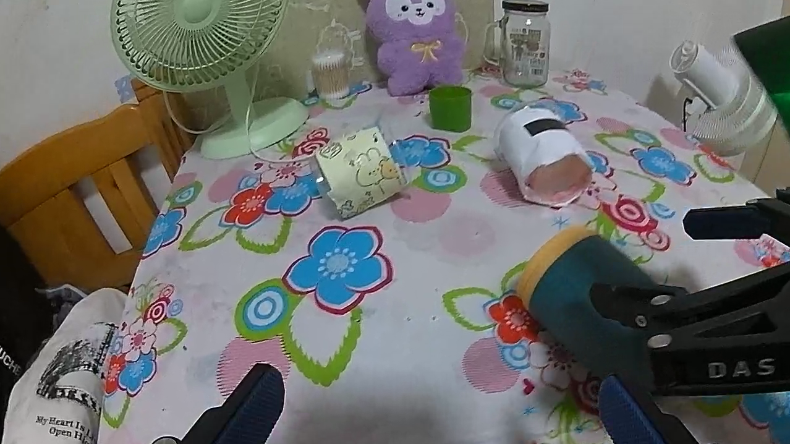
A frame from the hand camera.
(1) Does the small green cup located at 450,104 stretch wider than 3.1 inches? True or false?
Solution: false
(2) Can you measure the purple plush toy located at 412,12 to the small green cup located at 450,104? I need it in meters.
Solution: 0.203 meters
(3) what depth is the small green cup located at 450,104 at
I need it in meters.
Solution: 0.414 meters
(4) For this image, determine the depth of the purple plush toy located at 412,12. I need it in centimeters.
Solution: 47.7 centimeters
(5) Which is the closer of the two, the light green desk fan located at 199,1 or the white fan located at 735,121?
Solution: the light green desk fan
